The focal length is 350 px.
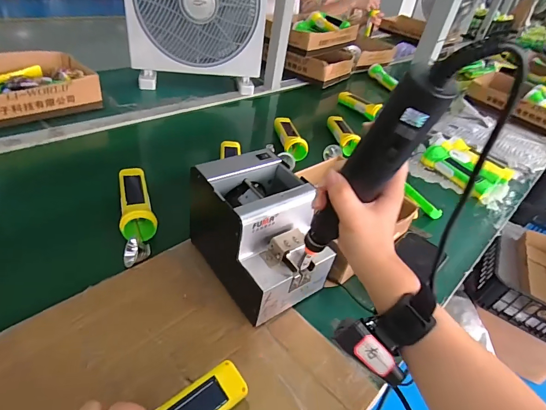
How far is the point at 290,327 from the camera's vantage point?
45.6 cm

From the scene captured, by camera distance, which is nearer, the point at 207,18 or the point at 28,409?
the point at 28,409

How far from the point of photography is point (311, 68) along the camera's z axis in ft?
3.759

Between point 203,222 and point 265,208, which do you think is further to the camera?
point 203,222

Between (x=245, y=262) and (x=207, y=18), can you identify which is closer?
(x=245, y=262)

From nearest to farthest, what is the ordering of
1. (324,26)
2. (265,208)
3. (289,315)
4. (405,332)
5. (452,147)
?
(405,332)
(265,208)
(289,315)
(452,147)
(324,26)

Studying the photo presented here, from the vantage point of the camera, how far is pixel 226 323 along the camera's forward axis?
0.447 meters

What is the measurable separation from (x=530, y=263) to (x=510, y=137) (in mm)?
479

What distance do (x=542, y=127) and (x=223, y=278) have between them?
1143 mm

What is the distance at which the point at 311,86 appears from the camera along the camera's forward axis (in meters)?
1.174

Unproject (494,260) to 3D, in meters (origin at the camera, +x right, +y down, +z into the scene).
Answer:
(0.717, 0.180, 1.118)

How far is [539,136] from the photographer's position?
3.522 ft

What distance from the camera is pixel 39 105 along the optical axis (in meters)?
0.734

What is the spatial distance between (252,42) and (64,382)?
91.7 cm

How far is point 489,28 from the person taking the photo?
2208mm

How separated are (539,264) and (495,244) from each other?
0.268 m

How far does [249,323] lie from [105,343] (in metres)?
0.171

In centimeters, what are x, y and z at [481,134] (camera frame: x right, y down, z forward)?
(61.2, -20.6, 101.2)

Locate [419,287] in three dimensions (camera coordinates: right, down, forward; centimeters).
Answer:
(13.7, 7.6, 32.1)

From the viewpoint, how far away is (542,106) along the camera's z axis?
3.576ft

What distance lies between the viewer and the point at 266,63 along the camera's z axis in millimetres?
1059

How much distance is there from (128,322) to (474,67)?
1.766m

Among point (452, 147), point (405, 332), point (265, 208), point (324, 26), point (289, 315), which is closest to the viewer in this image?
point (405, 332)
